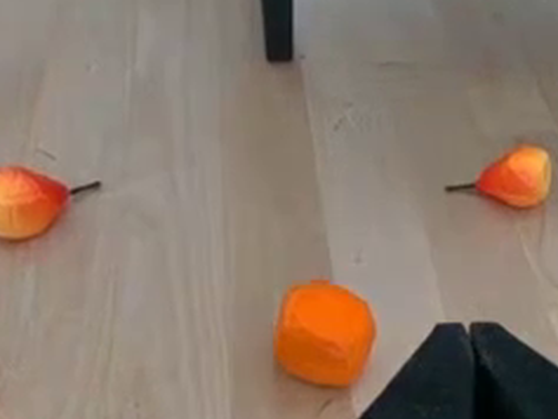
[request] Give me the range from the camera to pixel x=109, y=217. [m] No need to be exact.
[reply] Approximately 0.37 metres
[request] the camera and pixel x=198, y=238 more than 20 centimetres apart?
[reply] Yes
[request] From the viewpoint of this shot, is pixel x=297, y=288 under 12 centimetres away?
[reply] No
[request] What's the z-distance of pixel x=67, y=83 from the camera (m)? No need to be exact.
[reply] Approximately 0.43 metres
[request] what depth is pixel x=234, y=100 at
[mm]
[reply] Approximately 426 millimetres
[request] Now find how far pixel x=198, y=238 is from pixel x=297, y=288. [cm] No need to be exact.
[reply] Approximately 7 centimetres
